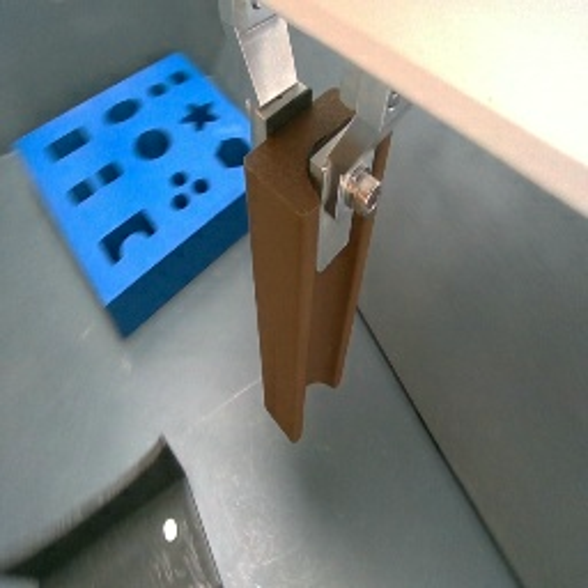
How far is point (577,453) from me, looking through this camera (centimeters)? 26.0 cm
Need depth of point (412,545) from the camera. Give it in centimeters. 29.5 cm
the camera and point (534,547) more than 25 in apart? no
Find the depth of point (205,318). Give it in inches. 15.0 in
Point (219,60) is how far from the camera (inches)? 22.1 in
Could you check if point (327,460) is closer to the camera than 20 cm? no
